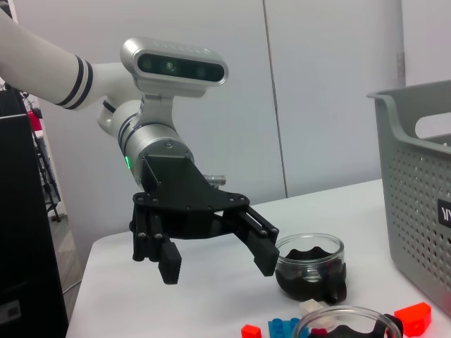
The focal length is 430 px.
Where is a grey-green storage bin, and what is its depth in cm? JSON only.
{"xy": [416, 165], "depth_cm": 38.1}
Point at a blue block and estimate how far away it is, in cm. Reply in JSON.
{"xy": [280, 327], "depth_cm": 38.1}
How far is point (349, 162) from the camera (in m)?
0.83
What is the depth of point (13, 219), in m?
0.55
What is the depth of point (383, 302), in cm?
42.5
